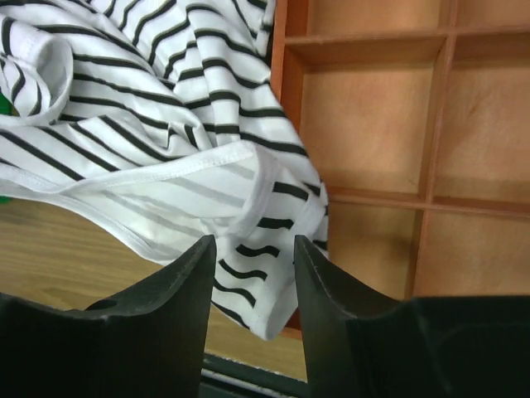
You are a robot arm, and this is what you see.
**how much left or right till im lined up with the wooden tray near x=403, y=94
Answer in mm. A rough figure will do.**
right by 92

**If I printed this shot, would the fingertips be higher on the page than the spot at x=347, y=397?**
yes

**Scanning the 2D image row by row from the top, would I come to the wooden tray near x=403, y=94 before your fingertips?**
yes

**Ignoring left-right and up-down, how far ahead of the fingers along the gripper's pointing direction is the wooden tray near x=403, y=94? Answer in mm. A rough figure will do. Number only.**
99

